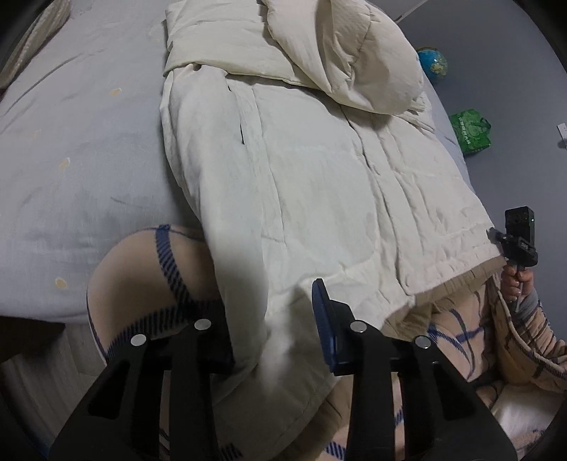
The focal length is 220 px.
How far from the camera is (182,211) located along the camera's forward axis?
16.6 centimetres

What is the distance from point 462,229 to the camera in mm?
285

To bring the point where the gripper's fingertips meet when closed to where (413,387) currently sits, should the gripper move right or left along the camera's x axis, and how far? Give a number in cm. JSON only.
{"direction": "right", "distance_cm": 4.0}

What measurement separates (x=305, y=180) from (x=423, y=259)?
0.18m

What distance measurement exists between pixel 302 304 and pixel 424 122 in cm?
39.4

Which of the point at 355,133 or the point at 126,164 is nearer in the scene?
the point at 126,164

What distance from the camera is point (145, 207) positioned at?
0.15m

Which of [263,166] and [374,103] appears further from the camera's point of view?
[374,103]

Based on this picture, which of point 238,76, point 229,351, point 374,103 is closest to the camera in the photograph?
point 229,351

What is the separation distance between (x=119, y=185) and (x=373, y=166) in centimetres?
26.1

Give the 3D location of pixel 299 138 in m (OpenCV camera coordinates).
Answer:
(0.016, -0.088, 0.190)

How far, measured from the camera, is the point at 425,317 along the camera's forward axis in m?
0.20

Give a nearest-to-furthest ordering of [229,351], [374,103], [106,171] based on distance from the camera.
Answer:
[229,351] → [106,171] → [374,103]

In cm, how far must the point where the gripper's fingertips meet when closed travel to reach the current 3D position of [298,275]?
3.5

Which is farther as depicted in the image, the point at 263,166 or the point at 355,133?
the point at 355,133

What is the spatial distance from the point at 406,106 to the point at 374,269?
0.781 ft

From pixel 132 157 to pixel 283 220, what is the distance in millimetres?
148

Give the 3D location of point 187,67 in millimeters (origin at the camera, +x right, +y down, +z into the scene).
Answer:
(-92, -159, 150)

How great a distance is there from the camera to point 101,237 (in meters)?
0.14

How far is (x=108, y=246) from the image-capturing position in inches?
5.38

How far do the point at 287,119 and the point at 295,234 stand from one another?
0.371ft

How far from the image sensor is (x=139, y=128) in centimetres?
15.7

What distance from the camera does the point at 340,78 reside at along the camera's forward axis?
0.19m

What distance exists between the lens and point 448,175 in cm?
32.2

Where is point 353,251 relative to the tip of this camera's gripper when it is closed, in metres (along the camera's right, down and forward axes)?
(0.064, -0.018, 0.059)

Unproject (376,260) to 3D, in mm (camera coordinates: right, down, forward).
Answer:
(94, 27, 202)

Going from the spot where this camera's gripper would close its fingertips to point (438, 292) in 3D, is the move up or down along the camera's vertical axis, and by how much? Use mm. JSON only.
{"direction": "down", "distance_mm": 43}
